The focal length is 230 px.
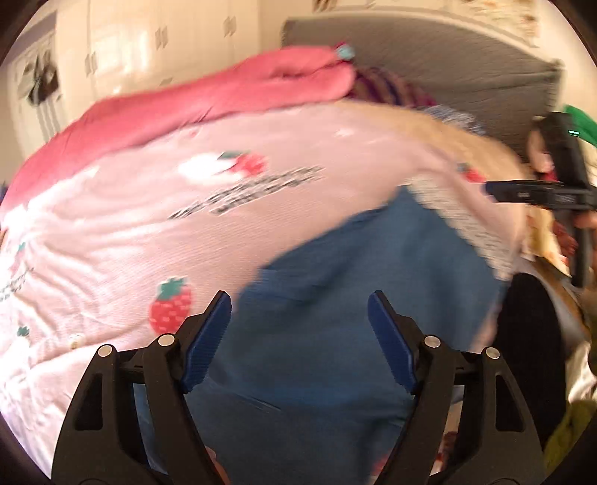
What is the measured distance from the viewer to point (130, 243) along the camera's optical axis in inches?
9.86

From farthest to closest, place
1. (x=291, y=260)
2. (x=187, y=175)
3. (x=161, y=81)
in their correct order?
(x=161, y=81)
(x=187, y=175)
(x=291, y=260)

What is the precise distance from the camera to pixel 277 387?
0.14 meters

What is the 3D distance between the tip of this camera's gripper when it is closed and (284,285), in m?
0.06

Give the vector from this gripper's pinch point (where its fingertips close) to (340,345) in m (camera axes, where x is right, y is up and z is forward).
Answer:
(0.034, -0.048, 0.032)

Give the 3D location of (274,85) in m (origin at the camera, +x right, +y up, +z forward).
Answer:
(-0.082, 0.529, 0.669)

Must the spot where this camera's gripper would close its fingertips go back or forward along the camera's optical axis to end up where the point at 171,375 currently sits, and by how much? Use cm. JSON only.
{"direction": "back", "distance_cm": 7.8}

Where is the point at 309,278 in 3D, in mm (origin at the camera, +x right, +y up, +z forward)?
(10, -35, 197)

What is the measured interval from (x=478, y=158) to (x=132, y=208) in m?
0.81

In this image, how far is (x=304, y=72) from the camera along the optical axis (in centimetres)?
86.3

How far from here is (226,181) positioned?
13.54 inches

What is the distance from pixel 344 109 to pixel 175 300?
74.1 centimetres

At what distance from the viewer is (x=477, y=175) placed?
1.167 feet

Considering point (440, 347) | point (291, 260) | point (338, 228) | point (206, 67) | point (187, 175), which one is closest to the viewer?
point (440, 347)

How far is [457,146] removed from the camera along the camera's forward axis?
1.713ft

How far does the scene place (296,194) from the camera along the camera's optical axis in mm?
319

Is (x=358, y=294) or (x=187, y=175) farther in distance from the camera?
(x=187, y=175)

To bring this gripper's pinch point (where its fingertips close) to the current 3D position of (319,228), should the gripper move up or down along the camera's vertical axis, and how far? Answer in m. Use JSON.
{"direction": "up", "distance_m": 0.047}

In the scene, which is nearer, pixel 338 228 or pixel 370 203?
pixel 338 228

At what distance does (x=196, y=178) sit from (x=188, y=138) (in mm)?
208

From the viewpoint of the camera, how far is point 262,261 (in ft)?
0.79

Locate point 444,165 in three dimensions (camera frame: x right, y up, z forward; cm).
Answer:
(30.6, 15.1, 38.9)

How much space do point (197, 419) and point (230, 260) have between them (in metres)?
0.16

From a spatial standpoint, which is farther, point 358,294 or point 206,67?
point 206,67

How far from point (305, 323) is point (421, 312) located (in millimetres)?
107

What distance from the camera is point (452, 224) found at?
0.843ft

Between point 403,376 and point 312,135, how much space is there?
490 mm
